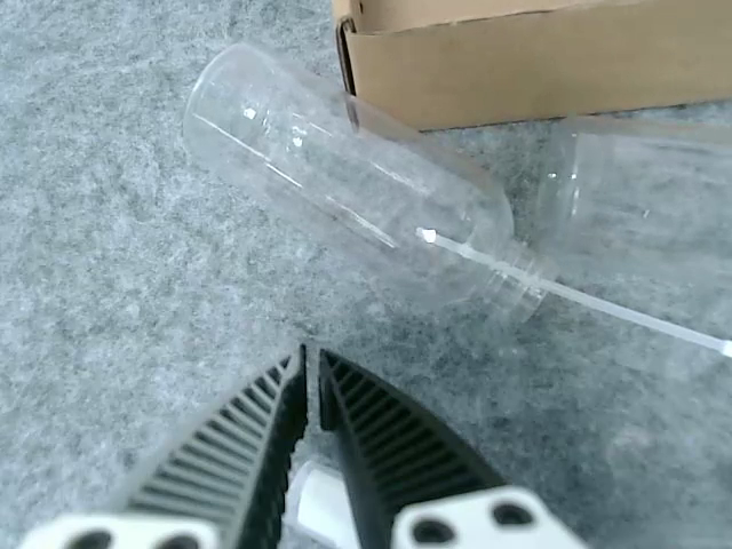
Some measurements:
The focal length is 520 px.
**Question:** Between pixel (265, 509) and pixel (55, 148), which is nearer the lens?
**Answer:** Pixel (265, 509), by the look of it.

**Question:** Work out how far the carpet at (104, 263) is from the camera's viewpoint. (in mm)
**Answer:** Maybe 169 mm.

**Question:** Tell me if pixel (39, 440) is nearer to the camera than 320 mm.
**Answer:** yes

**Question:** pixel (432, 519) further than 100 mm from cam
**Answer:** no

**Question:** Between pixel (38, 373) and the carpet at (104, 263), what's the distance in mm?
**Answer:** Around 40 mm, point to point.

